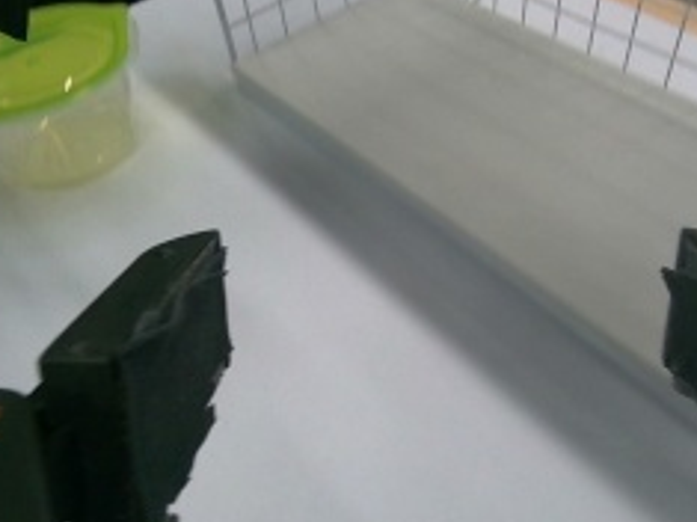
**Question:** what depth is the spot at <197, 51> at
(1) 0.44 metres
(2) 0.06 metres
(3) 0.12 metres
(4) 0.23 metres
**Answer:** (1) 0.44 metres

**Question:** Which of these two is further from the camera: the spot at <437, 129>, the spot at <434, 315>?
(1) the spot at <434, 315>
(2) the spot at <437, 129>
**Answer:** (2) the spot at <437, 129>

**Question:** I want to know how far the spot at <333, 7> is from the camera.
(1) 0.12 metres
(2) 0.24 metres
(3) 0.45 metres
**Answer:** (3) 0.45 metres

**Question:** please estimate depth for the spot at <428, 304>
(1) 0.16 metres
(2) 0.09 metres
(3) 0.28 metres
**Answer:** (3) 0.28 metres

